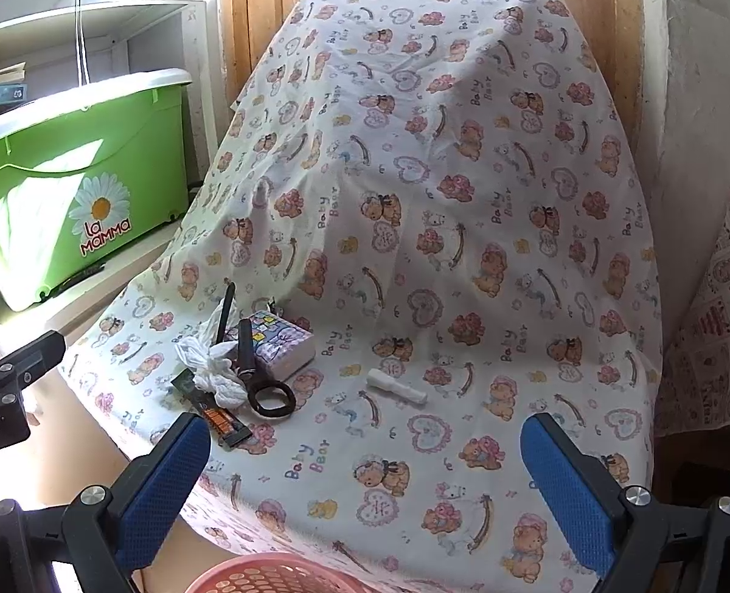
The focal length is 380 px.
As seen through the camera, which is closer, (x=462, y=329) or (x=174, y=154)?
(x=462, y=329)

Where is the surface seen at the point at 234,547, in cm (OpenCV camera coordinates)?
(-19.8, 37.5, 44.5)

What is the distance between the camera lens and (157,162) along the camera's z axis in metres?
0.541

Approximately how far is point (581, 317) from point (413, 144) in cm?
23.1

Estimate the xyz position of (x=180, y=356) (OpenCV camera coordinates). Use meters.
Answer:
(-0.170, 0.054, 0.312)

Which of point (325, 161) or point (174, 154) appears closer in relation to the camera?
point (325, 161)

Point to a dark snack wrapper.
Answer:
(212, 415)

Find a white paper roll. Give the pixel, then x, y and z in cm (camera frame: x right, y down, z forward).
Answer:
(395, 386), at (2.5, 7.2, 29.4)

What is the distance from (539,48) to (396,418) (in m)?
0.427

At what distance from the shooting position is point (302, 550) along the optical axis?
226 mm

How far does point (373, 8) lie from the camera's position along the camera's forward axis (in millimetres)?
405

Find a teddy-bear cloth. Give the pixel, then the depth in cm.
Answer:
[428, 238], 32.4 cm

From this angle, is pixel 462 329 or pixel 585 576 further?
pixel 462 329

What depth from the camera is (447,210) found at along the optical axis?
0.309m

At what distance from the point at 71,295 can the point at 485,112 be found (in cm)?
58.7

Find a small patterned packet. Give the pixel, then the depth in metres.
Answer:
(280, 345), 0.310 metres

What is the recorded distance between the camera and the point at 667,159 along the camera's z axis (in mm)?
320

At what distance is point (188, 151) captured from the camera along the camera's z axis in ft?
2.090

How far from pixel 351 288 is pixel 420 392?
12.3cm

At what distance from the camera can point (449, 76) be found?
1.117 feet

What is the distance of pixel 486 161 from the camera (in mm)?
328
